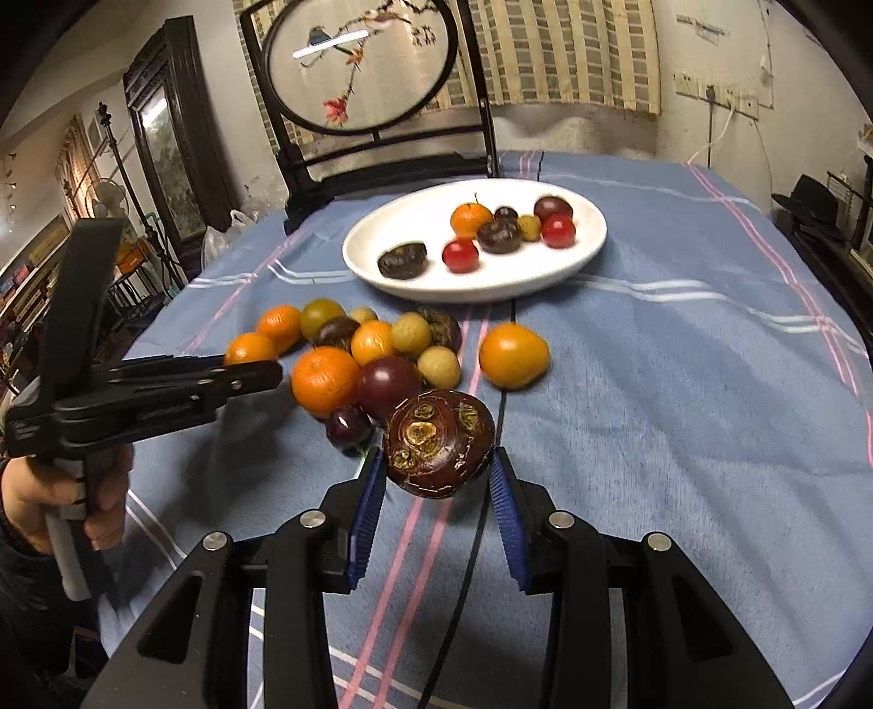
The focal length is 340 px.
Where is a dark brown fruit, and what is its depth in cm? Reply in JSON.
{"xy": [438, 443], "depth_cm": 11.0}
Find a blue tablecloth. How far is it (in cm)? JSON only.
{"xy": [682, 415], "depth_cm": 15.7}
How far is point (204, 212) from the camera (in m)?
1.180
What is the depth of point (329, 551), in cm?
6.8
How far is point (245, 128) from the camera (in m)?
1.047
